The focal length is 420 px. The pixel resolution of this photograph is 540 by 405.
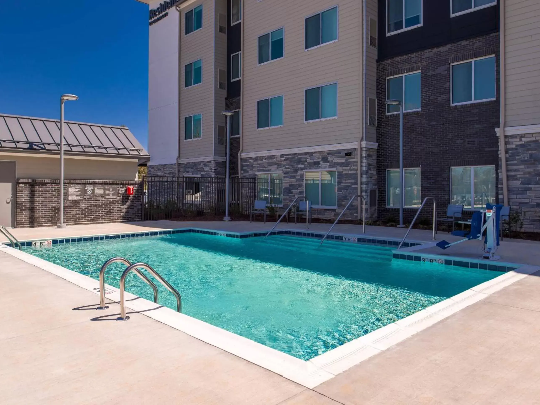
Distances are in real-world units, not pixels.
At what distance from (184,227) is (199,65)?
11246 mm

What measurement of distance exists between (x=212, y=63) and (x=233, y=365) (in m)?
19.5

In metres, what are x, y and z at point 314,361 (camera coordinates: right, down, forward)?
(0.32, 1.15, 3.05)

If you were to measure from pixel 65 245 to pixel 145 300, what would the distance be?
6.74 meters

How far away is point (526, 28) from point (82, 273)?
503 inches

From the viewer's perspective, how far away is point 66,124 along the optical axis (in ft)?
50.2

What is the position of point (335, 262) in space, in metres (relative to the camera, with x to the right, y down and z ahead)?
(1.37, 1.25, 8.79)

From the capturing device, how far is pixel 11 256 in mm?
7569

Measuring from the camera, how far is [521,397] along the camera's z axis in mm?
2552

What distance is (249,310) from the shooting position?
5.55m

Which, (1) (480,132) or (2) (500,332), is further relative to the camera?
(1) (480,132)

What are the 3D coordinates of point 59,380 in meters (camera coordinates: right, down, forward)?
(-1.36, 1.15, 2.70)

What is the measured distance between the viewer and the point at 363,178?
1480 centimetres

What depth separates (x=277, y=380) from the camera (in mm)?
2721

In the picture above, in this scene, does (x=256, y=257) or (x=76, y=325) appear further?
(x=256, y=257)

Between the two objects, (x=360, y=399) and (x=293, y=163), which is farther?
(x=293, y=163)

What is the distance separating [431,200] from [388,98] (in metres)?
3.99

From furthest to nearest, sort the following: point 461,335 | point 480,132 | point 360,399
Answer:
point 480,132
point 461,335
point 360,399

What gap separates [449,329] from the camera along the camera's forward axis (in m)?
3.80

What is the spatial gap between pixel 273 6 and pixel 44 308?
16793 millimetres

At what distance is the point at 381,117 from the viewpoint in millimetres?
15352

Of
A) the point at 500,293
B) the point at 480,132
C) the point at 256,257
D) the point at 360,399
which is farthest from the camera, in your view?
the point at 480,132

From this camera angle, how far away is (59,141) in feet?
47.5
